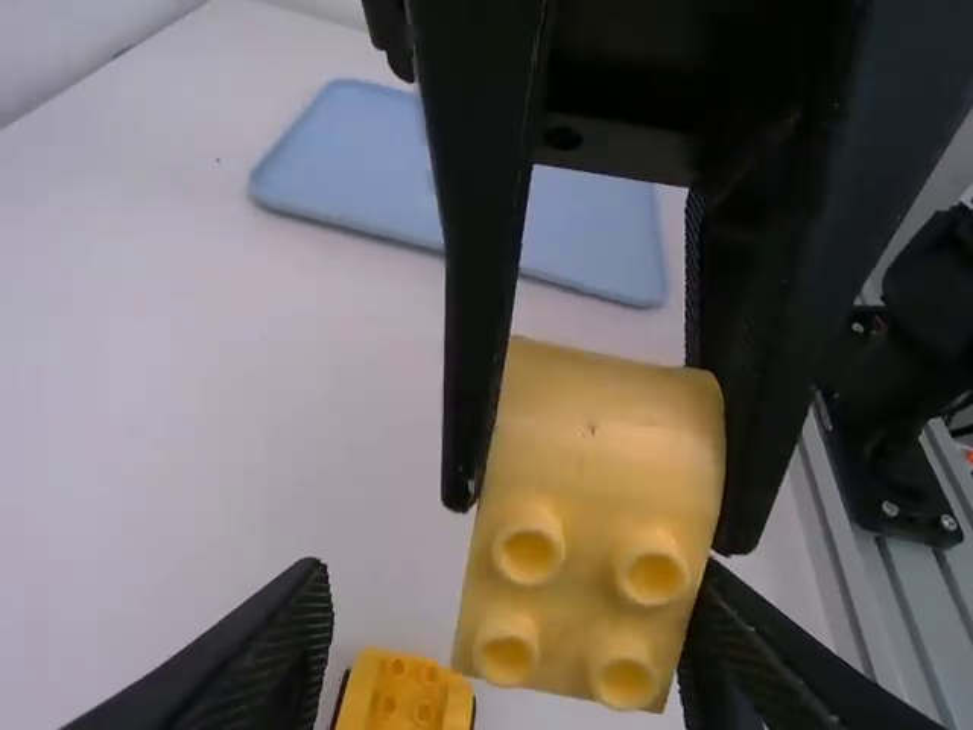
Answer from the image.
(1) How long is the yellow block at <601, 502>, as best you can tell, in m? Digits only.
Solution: 0.048
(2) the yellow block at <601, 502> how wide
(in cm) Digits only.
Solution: 3.1
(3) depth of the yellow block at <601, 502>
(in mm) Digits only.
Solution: 77
